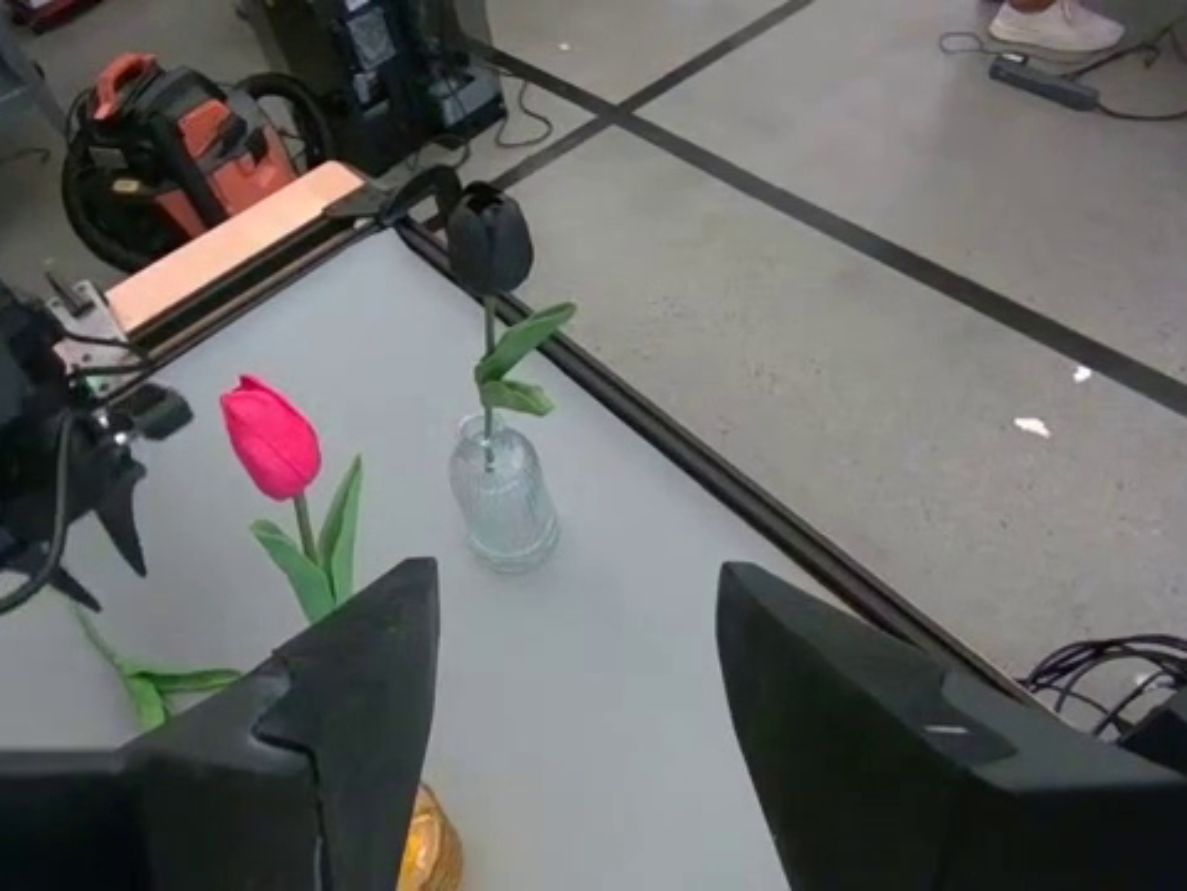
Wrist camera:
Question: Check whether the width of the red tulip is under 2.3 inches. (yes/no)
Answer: Yes

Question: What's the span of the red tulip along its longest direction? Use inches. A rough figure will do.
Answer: 2 inches, roughly.

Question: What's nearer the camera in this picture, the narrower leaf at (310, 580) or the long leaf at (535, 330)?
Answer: The narrower leaf sits closer.

